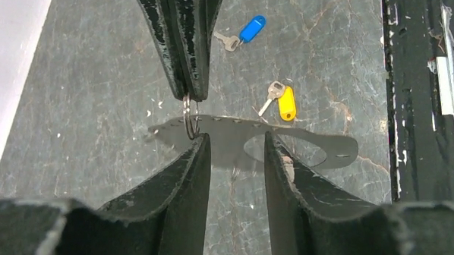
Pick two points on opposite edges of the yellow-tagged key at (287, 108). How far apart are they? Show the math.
Actual size ≈ 3.9 cm
Edge pixels: (285, 91), (289, 120)
Apparent size = √((289 − 285)² + (120 − 91)²) = 29 px
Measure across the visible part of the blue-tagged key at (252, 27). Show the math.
Actual size ≈ 4.9 cm
Edge pixels: (241, 40), (263, 16)
Apparent size = √((263 − 241)² + (40 − 16)²) = 33 px
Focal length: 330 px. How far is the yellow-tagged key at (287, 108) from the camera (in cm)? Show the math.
Depth = focal length × actual size / apparent size = 330 × 3.9 / 29 = 44.4 cm
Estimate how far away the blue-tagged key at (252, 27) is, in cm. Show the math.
Depth = focal length × actual size / apparent size = 330 × 4.9 / 33 = 49.0 cm
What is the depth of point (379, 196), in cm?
35.5
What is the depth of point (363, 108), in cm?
39.2
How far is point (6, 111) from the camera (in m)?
0.676
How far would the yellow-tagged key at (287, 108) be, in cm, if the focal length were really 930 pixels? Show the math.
Depth = focal length × actual size / apparent size = 930 × 3.9 / 29 = 125.1 cm
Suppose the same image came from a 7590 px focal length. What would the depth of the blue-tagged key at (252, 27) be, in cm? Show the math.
Depth = focal length × actual size / apparent size = 7590 × 4.9 / 33 = 1127.0 cm
